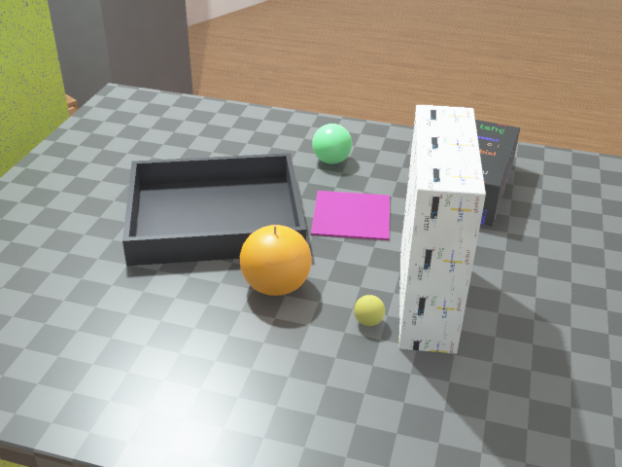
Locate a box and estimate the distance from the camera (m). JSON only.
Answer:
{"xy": [439, 228], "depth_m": 0.706}

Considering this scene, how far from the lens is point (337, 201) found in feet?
3.334

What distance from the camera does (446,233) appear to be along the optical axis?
70.9 cm

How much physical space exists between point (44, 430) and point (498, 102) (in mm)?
2687

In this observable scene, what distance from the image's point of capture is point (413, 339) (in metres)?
0.791

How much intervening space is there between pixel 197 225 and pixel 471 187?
0.405 meters

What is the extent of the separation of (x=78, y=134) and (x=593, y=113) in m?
2.408

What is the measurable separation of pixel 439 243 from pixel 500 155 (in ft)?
1.106

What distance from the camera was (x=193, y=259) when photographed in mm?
913

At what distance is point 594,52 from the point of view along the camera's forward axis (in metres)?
3.527

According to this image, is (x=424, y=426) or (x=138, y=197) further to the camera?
(x=138, y=197)

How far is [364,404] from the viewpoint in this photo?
0.741 meters

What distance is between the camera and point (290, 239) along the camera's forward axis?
83.4 cm

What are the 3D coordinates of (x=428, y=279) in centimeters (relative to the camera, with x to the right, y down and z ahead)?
(11.4, 4.5, 74.3)

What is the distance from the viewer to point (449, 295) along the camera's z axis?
75.2 cm

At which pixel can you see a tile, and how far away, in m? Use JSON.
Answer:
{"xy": [351, 215], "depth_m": 0.991}

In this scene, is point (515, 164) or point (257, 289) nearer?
point (257, 289)

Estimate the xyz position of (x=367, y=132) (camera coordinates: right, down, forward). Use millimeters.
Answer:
(88, -155, 1177)

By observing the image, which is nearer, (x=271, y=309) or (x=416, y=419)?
(x=416, y=419)
